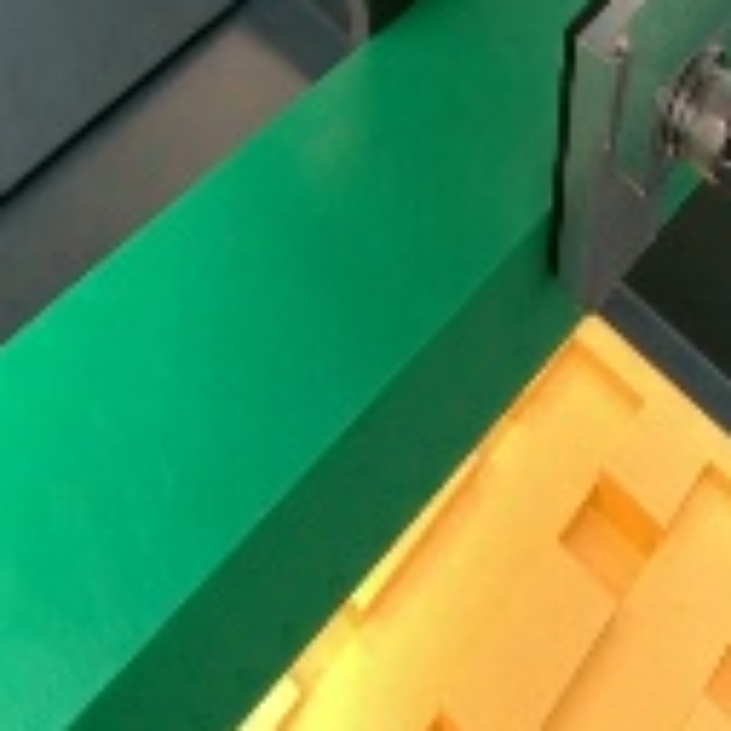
* **3D distance between the point at [613, 198] and the point at [152, 728] (cm):** 7.7
* **point-to-point distance the point at [284, 636]–the point at [66, 261] (cm):** 41.6
* **closer: the point at [284, 636] or the point at [25, 699]:** point at [25, 699]
